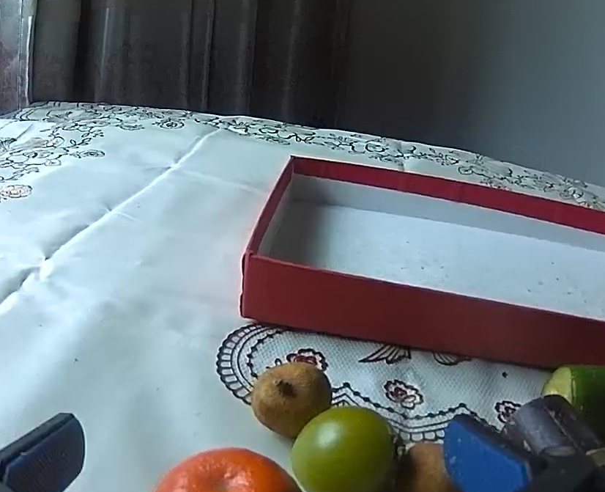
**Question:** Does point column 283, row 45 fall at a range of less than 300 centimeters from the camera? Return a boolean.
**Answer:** True

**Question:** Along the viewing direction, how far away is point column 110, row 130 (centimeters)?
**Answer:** 54.0 centimeters.

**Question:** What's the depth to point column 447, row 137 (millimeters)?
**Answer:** 1241 millimeters.

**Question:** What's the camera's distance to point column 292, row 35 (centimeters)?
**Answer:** 119.2 centimeters.

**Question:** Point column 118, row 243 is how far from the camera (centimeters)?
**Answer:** 31.9 centimeters.

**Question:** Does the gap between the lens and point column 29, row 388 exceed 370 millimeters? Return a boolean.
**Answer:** False

